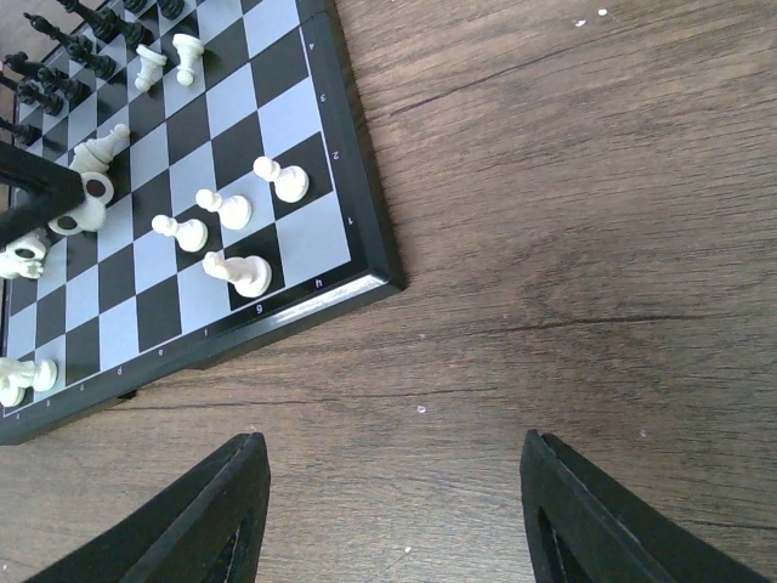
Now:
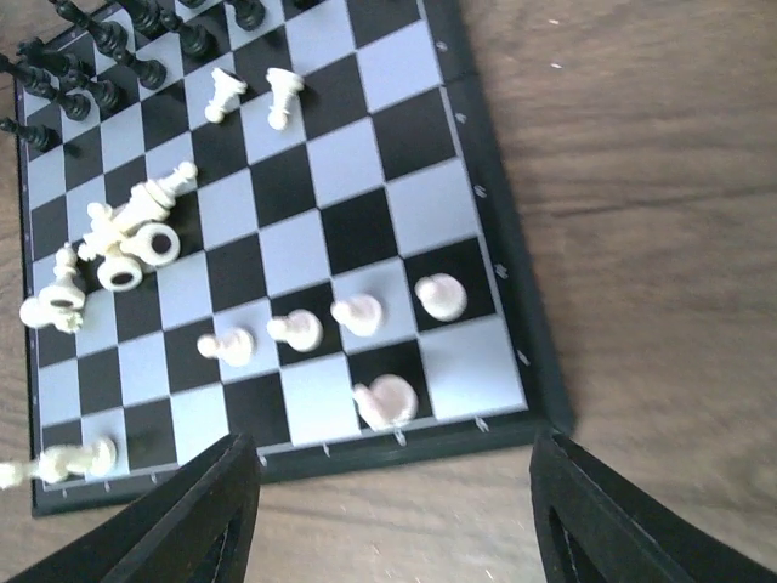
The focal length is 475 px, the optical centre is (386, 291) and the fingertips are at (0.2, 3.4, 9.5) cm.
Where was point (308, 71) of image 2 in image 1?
[210, 39]
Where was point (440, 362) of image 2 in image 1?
[291, 240]
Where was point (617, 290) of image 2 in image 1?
[437, 163]
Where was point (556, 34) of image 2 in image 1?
out of view
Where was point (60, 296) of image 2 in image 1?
[22, 246]
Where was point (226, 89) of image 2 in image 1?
[149, 61]
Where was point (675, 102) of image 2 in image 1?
[479, 5]
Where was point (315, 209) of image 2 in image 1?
[208, 141]
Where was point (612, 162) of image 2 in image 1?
[433, 62]
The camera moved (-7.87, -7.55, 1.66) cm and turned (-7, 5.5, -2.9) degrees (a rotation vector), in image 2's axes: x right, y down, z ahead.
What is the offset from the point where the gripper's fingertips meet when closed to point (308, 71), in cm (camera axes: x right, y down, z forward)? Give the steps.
In image 1: (210, 39)
Lens distortion: small
With the camera's turn undone = (210, 39) rotated by (7, -5.5, 2.9) degrees = (155, -65)
Disparity in x = 155 − 308 = -153 px
Pixels from centre = 155 − 386 = -231 px
Depth = (focal length × move right − pixels from centre × move ahead) / disparity = (475 × (-7.87) − (-231) × 1.66) / (-153) = (-3738.25 − (-383.46)) / (-153) = -3354.79 / (-153) = 21.9 cm
Right of the camera = (x − centre x) × depth / focal length = (308 − 386) × 21.9 / 475 = -3.6 cm
Down from the camera = (y − centre y) × depth / focal length = (71 − 291) × 21.9 / 475 = -10.1 cm
From the fingertips = (right, down, depth) − fingertips = (-3.6, -10.1, 21.9) − (0.2, 3.4, 9.5) = (-3.8, -13.5, 12.4) cm
Would closing now pinch that exact spot? no
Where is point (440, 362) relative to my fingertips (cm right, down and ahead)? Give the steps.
In image 1: (291, 240)
Lens distortion: small
With the camera's turn undone = (291, 240) rotated by (7, -5.5, 2.9) degrees = (244, 172)
Disparity in x = 244 − 440 = -196 px
Pixels from centre = 244 − 386 = -142 px
Depth = (focal length × move right − pixels from centre × move ahead) / disparity = (475 × (-7.87) − (-142) × 1.66) / (-196) = (-3738.25 − (-235.72)) / (-196) = -3502.53 / (-196) = 17.9 cm
Right of the camera = (x − centre x) × depth / focal length = (440 − 386) × 17.9 / 475 = 2.0 cm
Down from the camera = (y − centre y) × depth / focal length = (362 − 291) × 17.9 / 475 = 2.7 cm
From the fingertips = (right, down, depth) − fingertips = (2.0, 2.7, 17.9) − (0.2, 3.4, 9.5) = (1.8, -0.7, 8.4) cm
Would closing now pinch that exact spot? no
